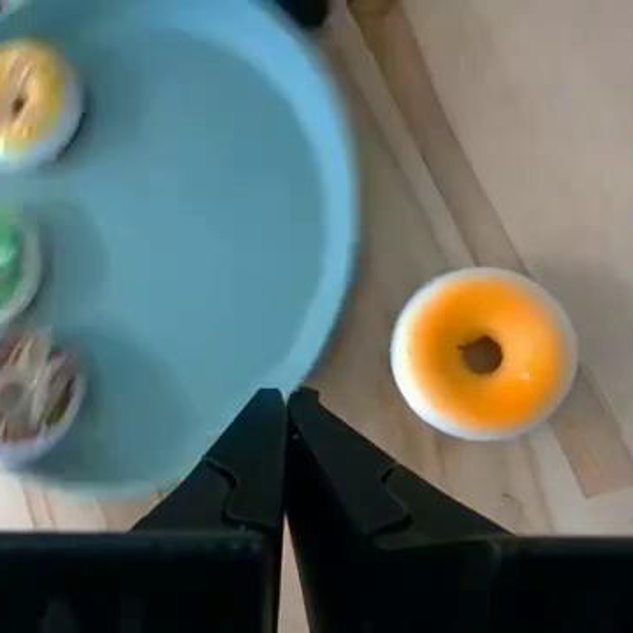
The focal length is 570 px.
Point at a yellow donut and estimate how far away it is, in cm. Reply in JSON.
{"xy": [482, 310], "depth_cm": 15.9}
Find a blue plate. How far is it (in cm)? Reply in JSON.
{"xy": [189, 204], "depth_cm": 20.9}
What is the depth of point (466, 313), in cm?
16.0
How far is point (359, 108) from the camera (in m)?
0.193
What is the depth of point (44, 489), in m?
0.216
